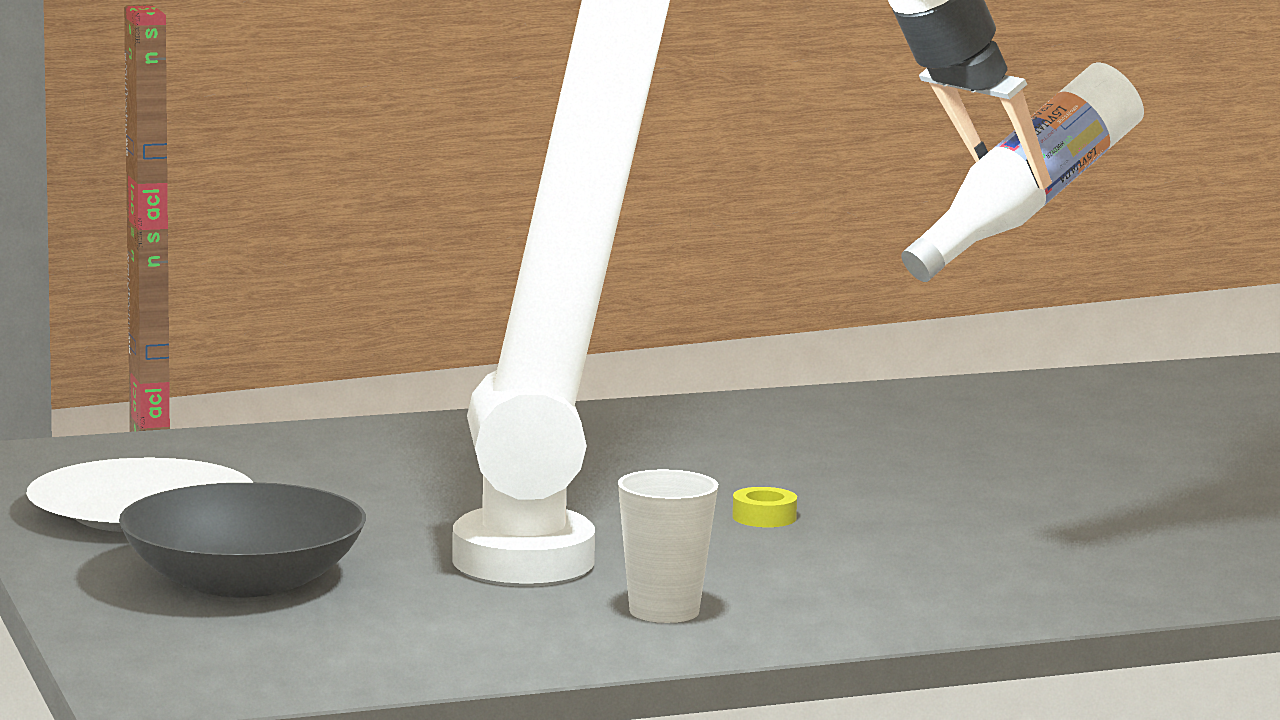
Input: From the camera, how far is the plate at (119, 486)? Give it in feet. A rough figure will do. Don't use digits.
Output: Nine feet
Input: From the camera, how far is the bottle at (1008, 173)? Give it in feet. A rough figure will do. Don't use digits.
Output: Eight feet
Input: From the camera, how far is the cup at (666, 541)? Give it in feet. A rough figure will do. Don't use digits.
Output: Eight feet
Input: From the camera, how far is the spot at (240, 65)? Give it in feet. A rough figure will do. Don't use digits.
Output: Twenty-one feet
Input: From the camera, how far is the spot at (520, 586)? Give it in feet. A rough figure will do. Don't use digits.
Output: Eight feet
